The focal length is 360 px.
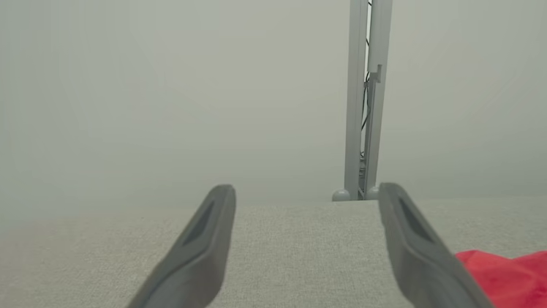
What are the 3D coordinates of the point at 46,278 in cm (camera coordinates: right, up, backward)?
(-22.3, -12.3, -37.0)

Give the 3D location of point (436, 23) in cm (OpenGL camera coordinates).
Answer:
(30.5, 24.6, -64.8)

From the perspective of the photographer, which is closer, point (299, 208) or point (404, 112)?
point (299, 208)

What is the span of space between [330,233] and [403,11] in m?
0.465

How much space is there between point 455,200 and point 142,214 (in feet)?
1.370

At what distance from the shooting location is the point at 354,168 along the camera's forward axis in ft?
2.482

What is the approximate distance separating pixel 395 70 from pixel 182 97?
0.416 m

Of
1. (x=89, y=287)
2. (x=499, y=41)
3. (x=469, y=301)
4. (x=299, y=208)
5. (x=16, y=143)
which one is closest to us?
(x=469, y=301)

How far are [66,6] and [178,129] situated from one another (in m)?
0.285

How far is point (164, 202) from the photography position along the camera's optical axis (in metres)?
0.803

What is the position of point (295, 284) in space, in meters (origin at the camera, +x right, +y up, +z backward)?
(0.020, -0.119, -0.322)

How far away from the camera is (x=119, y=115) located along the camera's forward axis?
74.1 centimetres

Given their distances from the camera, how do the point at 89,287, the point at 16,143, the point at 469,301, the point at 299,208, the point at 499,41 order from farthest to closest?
the point at 16,143
the point at 499,41
the point at 299,208
the point at 89,287
the point at 469,301

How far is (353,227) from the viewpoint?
41.2cm

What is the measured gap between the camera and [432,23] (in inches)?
25.55

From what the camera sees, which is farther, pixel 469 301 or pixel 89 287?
pixel 89 287

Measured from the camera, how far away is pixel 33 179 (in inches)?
31.64

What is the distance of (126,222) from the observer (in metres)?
0.472

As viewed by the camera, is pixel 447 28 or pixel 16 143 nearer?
pixel 447 28

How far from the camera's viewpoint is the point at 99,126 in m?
0.752

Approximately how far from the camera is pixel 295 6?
0.651m

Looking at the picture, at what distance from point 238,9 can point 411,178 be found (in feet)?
1.594

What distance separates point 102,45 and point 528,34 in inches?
31.38
